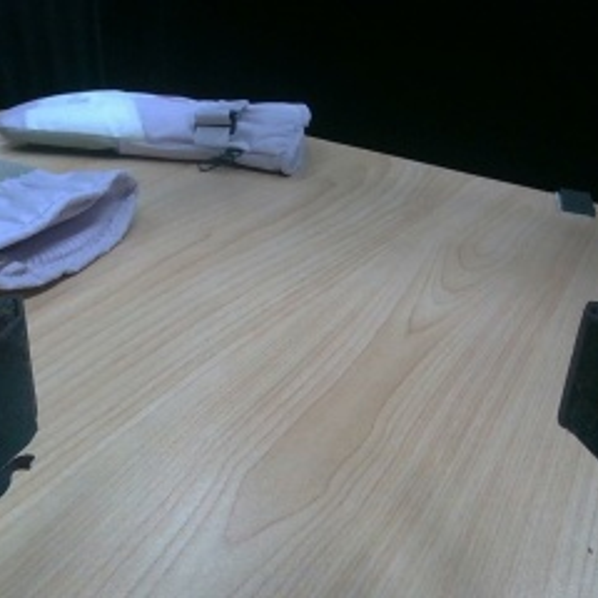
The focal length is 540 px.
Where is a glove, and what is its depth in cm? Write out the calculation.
Location: (148, 125)
Edges: (19, 106), (301, 140)
Apparent span = sqrt((301 - 19)^2 + (140 - 106)^2) = 284 px
Real span ≈ 22.3 cm
Depth = focal length * real span / apparent span = 540 * 22.3 / 284 = 42.4 cm
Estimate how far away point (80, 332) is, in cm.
22.6
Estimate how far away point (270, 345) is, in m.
0.225
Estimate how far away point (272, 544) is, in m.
0.146
